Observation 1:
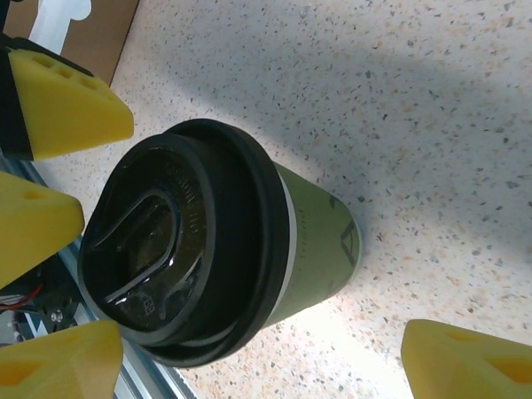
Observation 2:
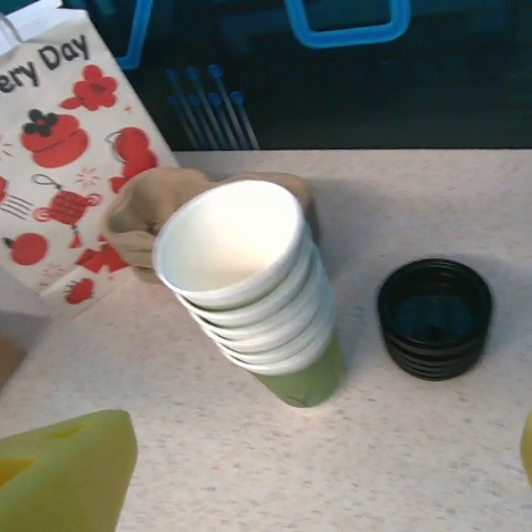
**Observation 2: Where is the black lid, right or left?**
Right.

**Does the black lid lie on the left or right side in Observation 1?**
Left.

